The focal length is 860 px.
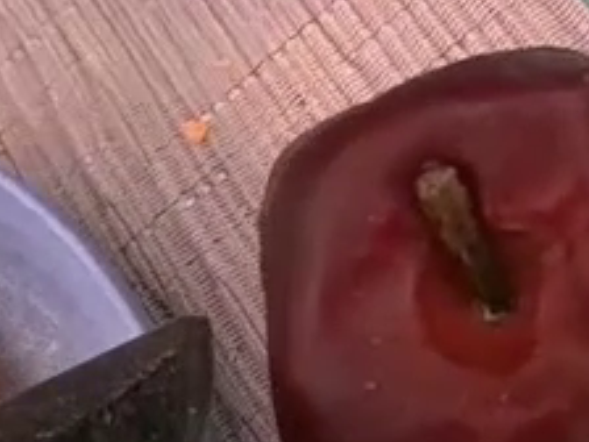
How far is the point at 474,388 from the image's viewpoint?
85mm

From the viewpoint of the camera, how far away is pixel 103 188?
0.621 ft

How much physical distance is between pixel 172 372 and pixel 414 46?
3.66 inches

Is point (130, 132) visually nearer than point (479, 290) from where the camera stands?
No

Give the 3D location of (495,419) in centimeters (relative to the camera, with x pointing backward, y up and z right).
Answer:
(-8.5, -2.0, 2.1)

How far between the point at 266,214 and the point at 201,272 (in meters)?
0.078

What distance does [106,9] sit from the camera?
19.5 cm

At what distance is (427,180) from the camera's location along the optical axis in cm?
8.6

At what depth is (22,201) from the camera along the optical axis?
0.515ft

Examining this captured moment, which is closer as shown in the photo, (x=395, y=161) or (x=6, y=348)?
(x=395, y=161)

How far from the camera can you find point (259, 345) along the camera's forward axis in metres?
0.171

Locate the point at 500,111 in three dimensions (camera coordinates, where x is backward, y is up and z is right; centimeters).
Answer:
(-8.8, 1.2, 2.2)

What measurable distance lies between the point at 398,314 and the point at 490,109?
0.024 meters

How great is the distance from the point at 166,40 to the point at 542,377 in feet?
0.420

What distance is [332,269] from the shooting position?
9.1 cm

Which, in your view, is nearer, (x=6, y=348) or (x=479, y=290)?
(x=479, y=290)

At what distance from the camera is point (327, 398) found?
91 millimetres

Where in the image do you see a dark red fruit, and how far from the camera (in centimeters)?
[500, 293], 8.6 centimeters
